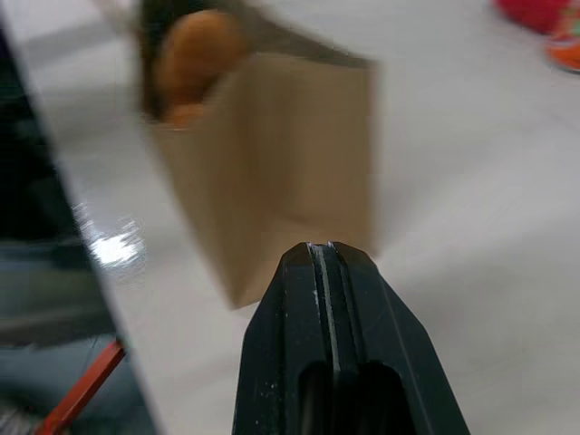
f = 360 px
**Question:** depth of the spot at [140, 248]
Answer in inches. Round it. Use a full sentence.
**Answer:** Measured from the camera, the spot at [140, 248] is 10 in away.

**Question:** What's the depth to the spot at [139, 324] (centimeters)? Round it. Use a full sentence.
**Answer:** In camera coordinates, the spot at [139, 324] has a depth of 21 cm.

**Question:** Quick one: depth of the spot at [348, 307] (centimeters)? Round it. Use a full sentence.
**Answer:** From the viewpoint of this photo, the spot at [348, 307] is 7 cm away.

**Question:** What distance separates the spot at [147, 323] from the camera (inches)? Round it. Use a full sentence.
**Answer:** Measured from the camera, the spot at [147, 323] is 8 in away.

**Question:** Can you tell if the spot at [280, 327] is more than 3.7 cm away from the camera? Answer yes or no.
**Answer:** yes

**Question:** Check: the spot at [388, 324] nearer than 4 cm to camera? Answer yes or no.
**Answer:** no

